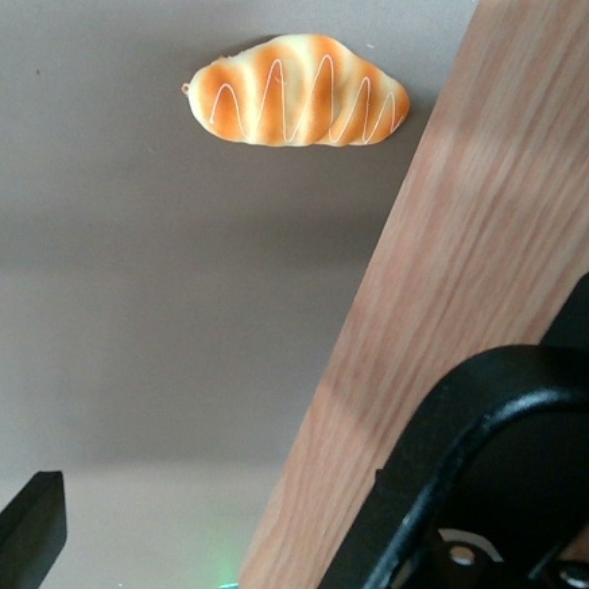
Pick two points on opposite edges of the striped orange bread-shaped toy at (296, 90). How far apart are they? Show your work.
True span ≈ 6.0 cm
Opposite edges: (296, 34), (296, 146)
Span in the image = 146 - 34 = 112 px
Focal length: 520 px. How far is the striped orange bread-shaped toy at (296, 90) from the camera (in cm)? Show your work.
Depth = focal length × true span / span in the image = 520 × 6.0 / 112 = 27.9 cm
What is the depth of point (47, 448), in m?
0.421
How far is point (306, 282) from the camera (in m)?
0.393
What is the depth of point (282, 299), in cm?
39.6
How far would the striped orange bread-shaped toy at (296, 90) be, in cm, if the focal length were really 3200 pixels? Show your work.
Depth = focal length × true span / span in the image = 3200 × 6.0 / 112 = 171.4 cm
